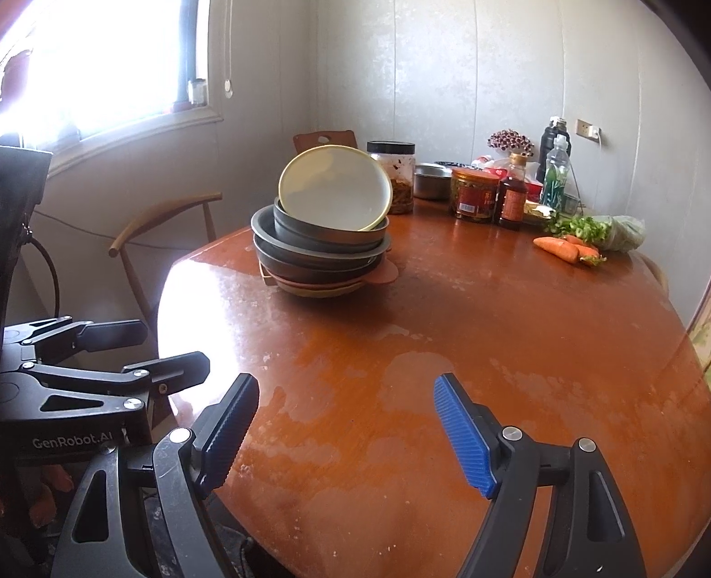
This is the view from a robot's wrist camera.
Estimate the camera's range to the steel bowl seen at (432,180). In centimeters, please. Approx. 58.4 centimeters.
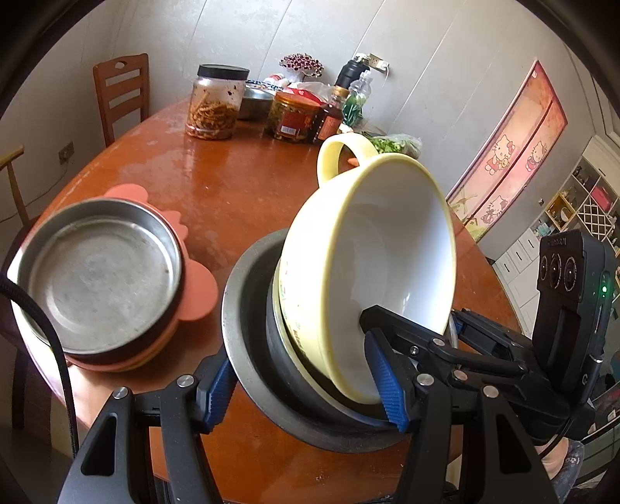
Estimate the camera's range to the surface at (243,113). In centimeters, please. Approx. 44.5 centimeters.
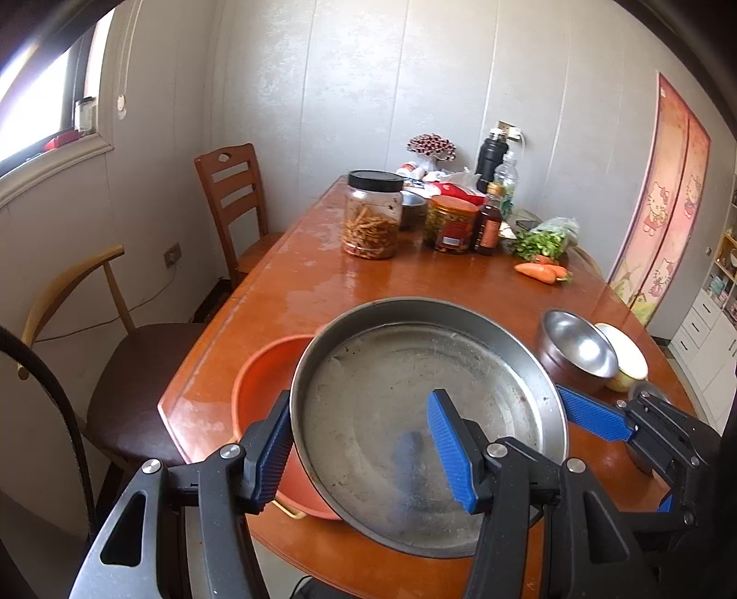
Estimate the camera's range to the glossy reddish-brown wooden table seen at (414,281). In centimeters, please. Approx. 42.9 centimeters.
